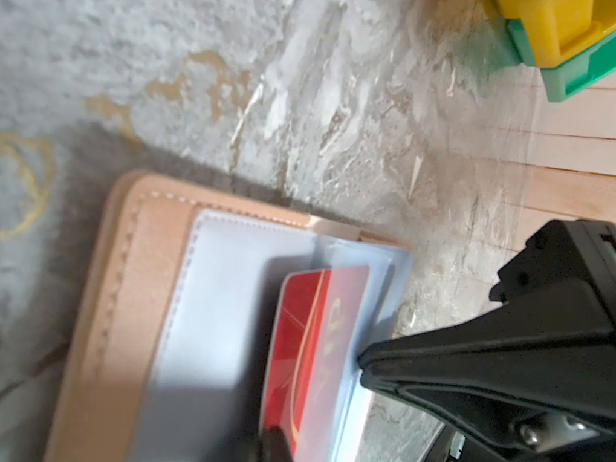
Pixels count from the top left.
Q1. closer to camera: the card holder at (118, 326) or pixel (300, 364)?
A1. the card holder at (118, 326)

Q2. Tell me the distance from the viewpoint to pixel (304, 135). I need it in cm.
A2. 11.0 centimeters

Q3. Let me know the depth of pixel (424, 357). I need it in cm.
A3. 14.7 centimeters

